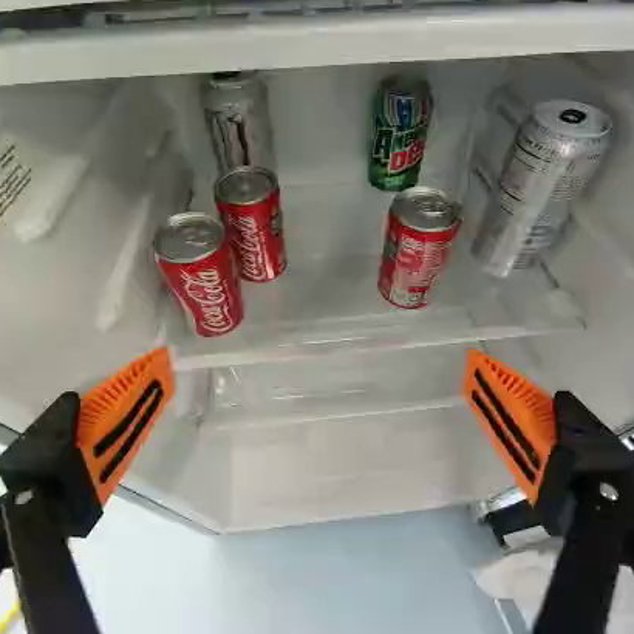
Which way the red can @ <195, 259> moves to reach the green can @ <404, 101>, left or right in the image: right.
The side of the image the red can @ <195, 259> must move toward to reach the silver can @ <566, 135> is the right.
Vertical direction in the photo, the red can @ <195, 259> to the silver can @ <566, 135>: up.
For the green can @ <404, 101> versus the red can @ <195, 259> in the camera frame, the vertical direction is up.
